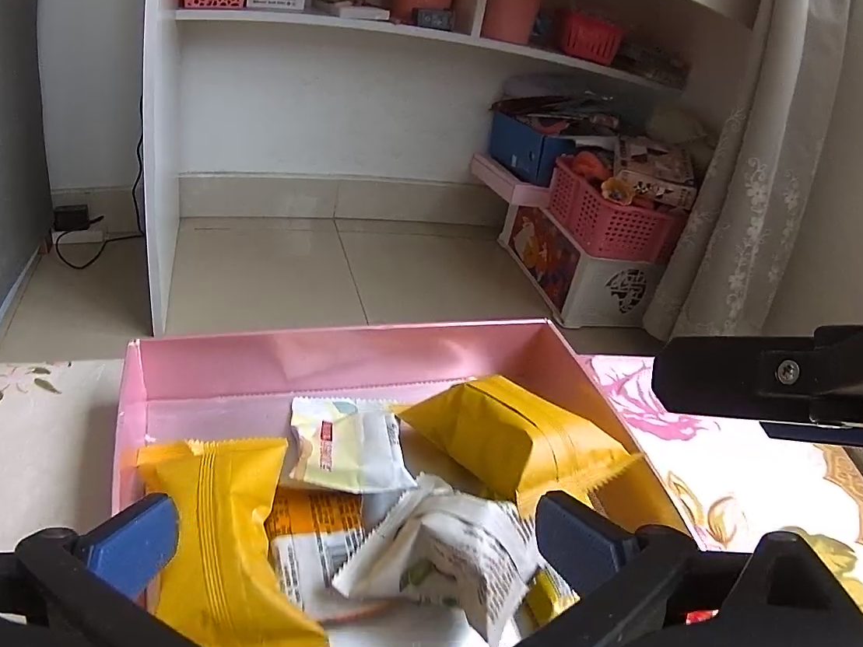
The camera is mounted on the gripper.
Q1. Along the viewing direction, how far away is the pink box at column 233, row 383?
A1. 12.7 in

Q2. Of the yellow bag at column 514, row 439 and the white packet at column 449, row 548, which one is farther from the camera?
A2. The yellow bag

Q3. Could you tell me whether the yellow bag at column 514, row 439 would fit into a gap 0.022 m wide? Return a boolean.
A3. False

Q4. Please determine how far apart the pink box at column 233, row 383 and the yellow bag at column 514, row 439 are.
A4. 6.2 in

